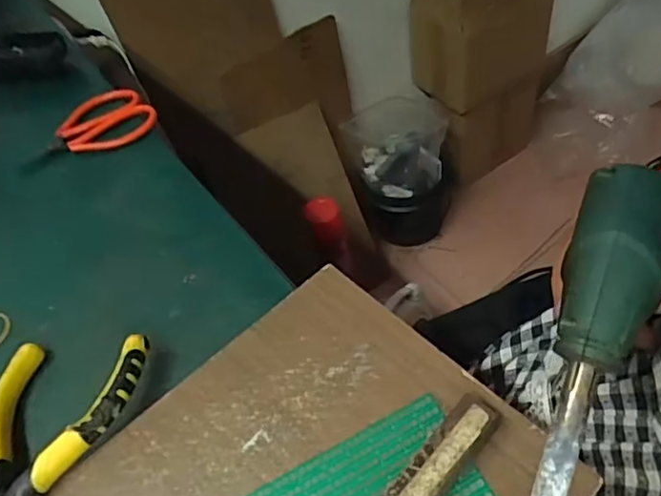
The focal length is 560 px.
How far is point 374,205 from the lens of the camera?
3.739 ft

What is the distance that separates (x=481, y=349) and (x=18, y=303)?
12.84 inches

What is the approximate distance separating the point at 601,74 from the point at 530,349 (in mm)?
990

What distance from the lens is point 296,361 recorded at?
0.328 metres

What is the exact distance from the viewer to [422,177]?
44.19 inches

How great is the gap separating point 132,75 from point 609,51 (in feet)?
3.066

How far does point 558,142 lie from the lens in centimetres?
118.6

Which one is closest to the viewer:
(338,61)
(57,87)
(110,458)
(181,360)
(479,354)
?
(110,458)

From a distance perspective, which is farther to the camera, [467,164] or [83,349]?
[467,164]

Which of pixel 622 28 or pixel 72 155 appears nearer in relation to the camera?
pixel 72 155

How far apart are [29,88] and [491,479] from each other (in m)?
0.522

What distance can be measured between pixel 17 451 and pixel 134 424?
59 millimetres

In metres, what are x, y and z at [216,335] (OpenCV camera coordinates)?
(-0.068, 0.053, 0.359)

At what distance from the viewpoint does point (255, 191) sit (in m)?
1.002

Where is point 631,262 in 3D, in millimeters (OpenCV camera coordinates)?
(121, 6, 211)

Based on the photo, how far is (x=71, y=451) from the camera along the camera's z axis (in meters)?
0.305

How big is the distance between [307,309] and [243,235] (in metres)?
0.086

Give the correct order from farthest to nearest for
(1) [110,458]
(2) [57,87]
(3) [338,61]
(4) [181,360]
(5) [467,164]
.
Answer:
1. (5) [467,164]
2. (3) [338,61]
3. (2) [57,87]
4. (4) [181,360]
5. (1) [110,458]

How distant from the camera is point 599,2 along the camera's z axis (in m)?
1.131

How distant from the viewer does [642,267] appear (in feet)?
0.693

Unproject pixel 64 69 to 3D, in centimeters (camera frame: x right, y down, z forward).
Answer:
(-24.6, -16.8, 56.4)

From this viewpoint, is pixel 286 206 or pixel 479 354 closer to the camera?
pixel 479 354

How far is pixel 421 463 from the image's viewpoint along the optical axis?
0.262m
